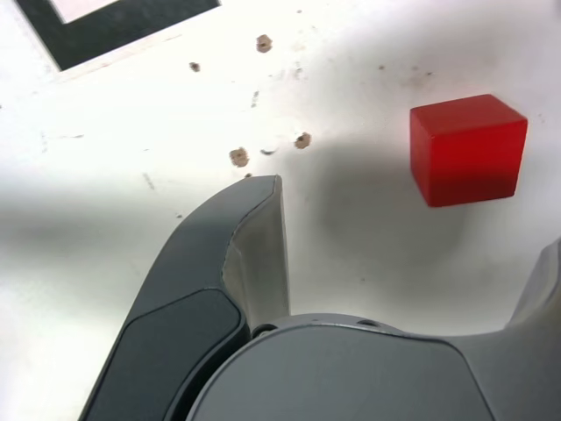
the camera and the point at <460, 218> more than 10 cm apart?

Yes.

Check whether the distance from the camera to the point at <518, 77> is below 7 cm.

No.

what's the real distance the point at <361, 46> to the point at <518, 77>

8.1 cm.

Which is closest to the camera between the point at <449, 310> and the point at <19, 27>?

The point at <19, 27>.

